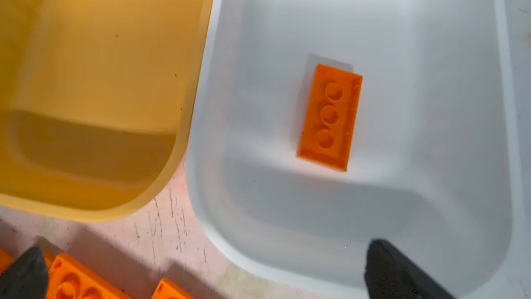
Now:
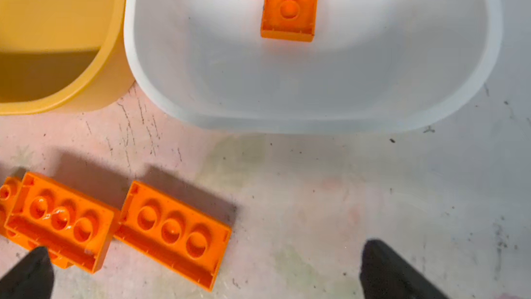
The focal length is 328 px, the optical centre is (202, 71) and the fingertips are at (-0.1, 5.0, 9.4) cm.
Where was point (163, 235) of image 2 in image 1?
out of view
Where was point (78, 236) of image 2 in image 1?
out of view
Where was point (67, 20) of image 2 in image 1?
[106, 95]
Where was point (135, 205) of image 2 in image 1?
out of view
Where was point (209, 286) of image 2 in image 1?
out of view
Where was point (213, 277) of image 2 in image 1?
out of view
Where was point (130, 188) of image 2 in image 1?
[156, 286]
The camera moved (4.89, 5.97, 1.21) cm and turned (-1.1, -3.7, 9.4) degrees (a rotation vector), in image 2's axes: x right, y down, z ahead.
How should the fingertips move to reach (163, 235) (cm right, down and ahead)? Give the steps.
Same point in image 1: out of view, so can't triangulate
Depth ≈ 19.0 cm
Right of the camera ≈ -2.3 cm
Down from the camera ≈ 8.9 cm
From the fingertips = (right, down, depth) - fingertips = (-2.3, 8.9, 19.0) - (-0.1, 5.0, 9.4) = (-2.2, 3.9, 9.6) cm
Would the fingertips close on that exact spot? no
